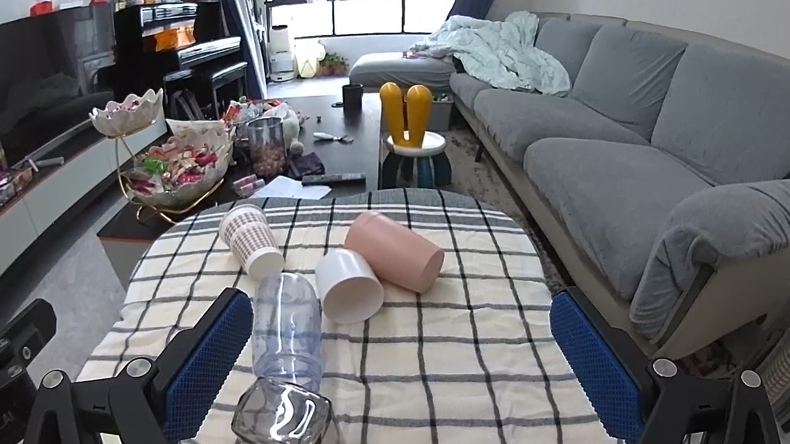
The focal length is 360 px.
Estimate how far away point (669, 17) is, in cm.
130.0
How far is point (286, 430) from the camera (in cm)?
18.1
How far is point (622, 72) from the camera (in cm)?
143.5
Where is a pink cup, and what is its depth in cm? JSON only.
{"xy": [400, 256], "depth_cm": 40.5}
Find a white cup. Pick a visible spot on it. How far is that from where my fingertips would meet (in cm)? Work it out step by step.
Where the fingertips would meet: pixel (403, 287), depth ~ 12.9 cm
White cup: pixel (348, 285), depth ~ 35.8 cm
Forward = object depth - fingertip depth = 35.8 - 12.9 = 22.9 cm
Right of the fingertips ~ -5.4 cm
Down from the fingertips ~ 6.4 cm
Straight-line distance = sqrt(forward**2 + right**2 + down**2) = sqrt(22.9**2 + (-5.4)**2 + 6.4**2) = 24.4 cm
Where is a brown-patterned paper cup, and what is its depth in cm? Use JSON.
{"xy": [244, 230], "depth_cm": 43.4}
